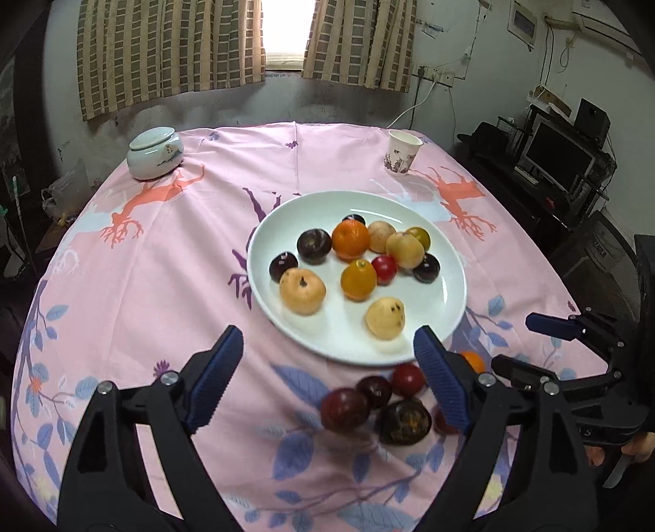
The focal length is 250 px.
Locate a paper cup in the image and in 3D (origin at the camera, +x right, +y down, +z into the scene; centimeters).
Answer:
[402, 152], at (14.7, -20.8, 44.5)

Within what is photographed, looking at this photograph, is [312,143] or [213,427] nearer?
[213,427]

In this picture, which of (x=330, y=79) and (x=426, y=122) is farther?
(x=426, y=122)

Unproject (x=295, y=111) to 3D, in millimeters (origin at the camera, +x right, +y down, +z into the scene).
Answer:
(-145, -673, 1001)

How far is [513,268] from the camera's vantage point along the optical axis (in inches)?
12.84

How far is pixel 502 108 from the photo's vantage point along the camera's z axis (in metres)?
1.01

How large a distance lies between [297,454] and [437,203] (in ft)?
1.42

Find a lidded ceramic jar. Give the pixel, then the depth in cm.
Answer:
(154, 154), 38.3 cm

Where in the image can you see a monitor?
(557, 160)

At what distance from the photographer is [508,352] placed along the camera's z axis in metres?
0.24

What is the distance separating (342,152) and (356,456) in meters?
0.55

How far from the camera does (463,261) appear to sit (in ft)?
1.09

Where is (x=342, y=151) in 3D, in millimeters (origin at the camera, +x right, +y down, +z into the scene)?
(34, -244, 533)

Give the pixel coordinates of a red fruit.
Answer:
[407,379]

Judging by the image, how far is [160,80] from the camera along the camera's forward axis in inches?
26.32

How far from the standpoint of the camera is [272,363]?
0.704ft

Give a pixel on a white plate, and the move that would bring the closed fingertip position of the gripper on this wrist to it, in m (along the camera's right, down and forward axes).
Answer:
(434, 315), offset (0.121, 0.029, 0.131)

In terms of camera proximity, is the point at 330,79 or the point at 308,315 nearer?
the point at 308,315

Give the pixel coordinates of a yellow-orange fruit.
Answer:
(358, 279)

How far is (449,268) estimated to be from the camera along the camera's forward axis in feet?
0.97

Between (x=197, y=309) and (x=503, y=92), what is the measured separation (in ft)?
5.58

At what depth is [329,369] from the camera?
0.22 meters

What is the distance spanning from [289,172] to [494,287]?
40.0 centimetres
